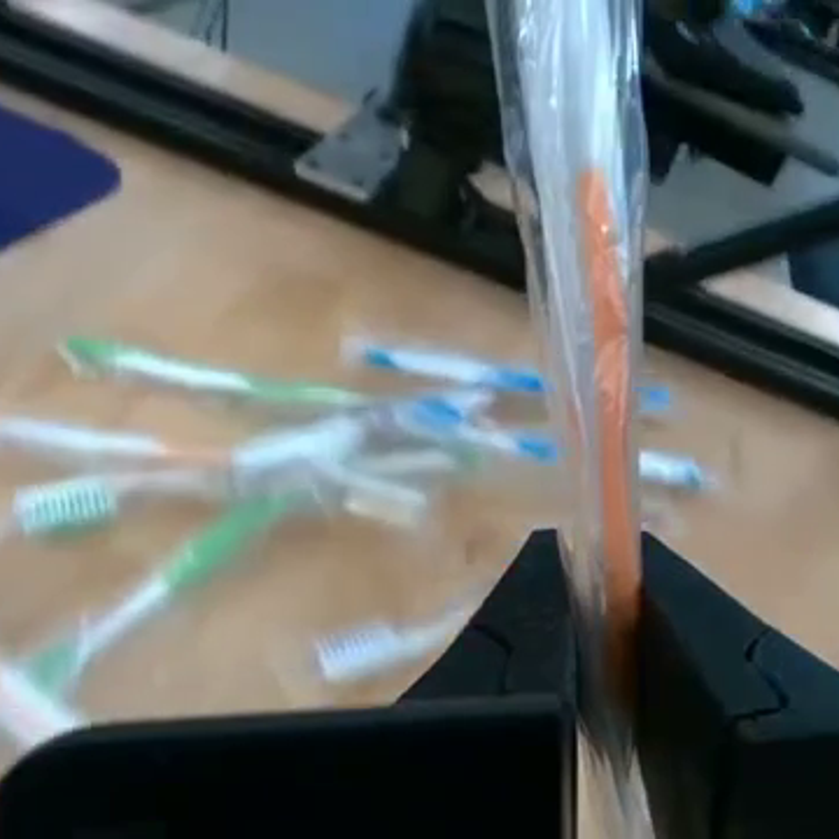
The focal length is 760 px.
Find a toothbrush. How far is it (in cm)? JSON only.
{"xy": [96, 357], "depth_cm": 33.8}
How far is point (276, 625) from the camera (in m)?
0.276
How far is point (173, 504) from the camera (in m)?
0.298
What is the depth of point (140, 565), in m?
0.275
